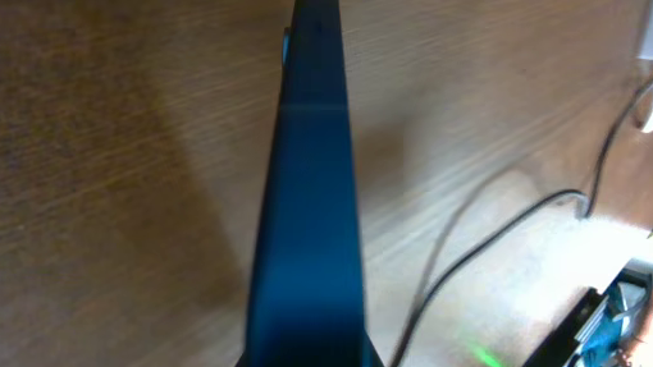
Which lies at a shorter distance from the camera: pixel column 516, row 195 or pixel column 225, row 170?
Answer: pixel column 225, row 170
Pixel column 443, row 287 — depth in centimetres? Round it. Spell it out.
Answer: twenty-eight centimetres
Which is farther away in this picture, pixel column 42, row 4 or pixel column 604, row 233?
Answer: pixel column 604, row 233
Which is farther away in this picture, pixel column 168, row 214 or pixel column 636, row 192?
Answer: pixel column 636, row 192
